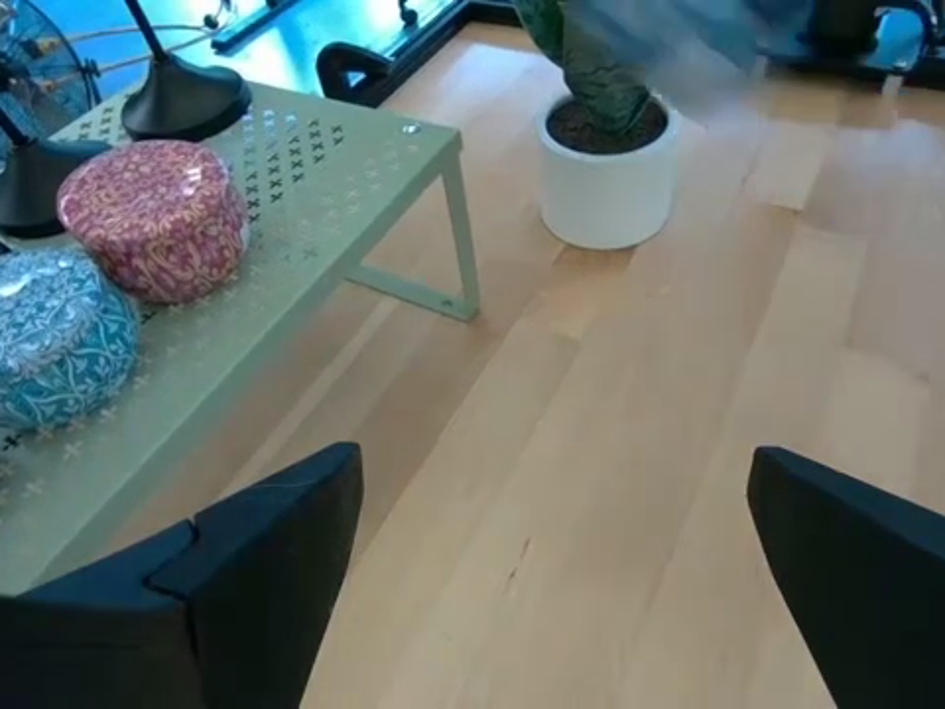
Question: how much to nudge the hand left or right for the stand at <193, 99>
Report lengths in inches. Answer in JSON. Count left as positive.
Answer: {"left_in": 6.6}

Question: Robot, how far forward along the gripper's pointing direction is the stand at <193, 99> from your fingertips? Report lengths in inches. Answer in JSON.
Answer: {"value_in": 10.2}

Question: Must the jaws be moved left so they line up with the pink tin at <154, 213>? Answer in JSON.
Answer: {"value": true}

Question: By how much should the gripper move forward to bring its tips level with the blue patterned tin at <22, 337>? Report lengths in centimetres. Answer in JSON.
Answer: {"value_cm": 9.2}

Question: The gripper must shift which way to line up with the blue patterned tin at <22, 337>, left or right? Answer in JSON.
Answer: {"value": "left"}

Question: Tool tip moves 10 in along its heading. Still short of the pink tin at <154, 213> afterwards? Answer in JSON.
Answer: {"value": false}

